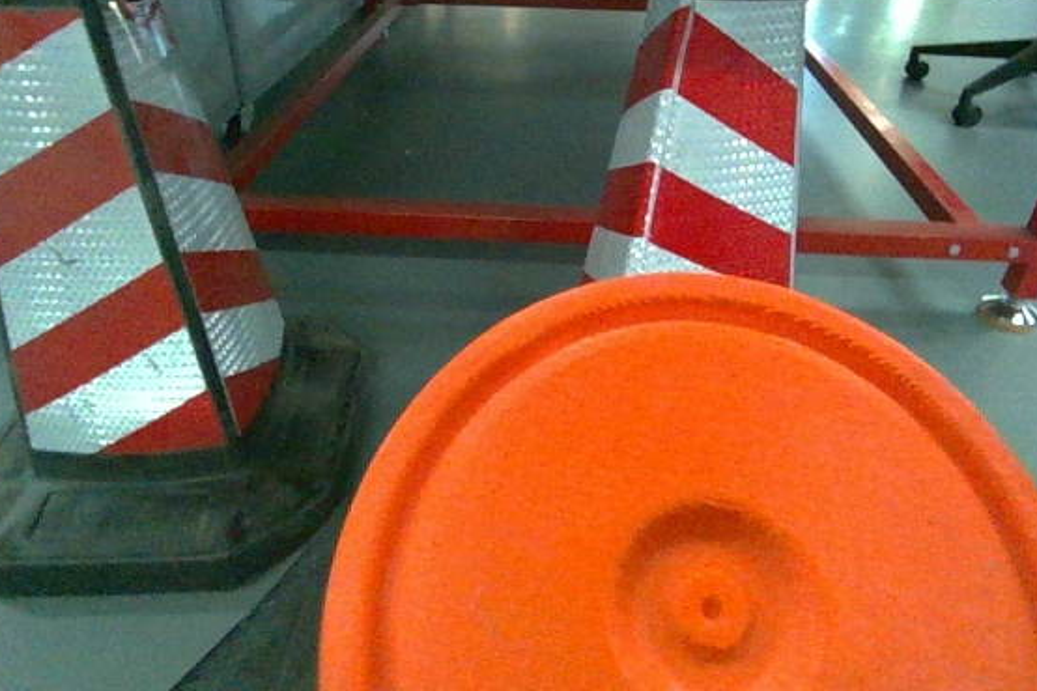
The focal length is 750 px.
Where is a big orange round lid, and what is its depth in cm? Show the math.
Pixel: (737, 551)
Endpoints: (363, 482), (1032, 482)
Size in the image = 1032 − 363 = 669 px
Physical size ≈ 6.0 cm
Distance = focal length × physical size / size in the image = 750 × 6.0 / 669 = 6.7 cm
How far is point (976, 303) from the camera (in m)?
1.146
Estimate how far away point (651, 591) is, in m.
0.069
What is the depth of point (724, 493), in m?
0.070
